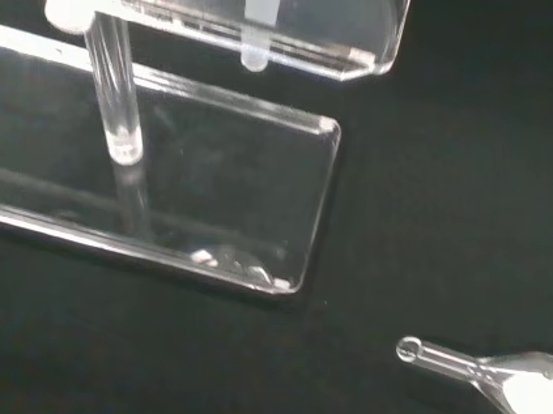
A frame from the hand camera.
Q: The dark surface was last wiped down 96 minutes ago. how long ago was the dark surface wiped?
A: 96 minutes ago
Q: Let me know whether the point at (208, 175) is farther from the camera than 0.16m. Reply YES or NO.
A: YES
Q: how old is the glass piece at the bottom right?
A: can't tell from the photo
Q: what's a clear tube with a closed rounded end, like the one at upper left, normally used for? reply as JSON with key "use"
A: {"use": "holding small amounts of liquid or samples"}
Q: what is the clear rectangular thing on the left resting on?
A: It's resting on a dark, nearly black surface.
